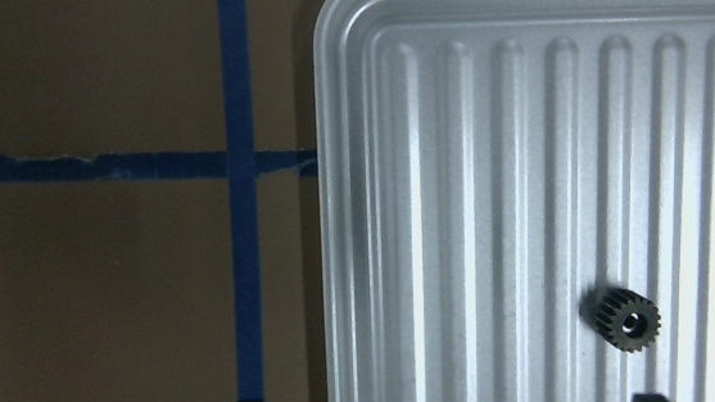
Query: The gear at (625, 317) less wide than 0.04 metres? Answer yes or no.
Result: yes
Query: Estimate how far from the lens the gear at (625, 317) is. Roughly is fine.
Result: Along the camera's viewing axis, the gear at (625, 317) is 9 inches out.
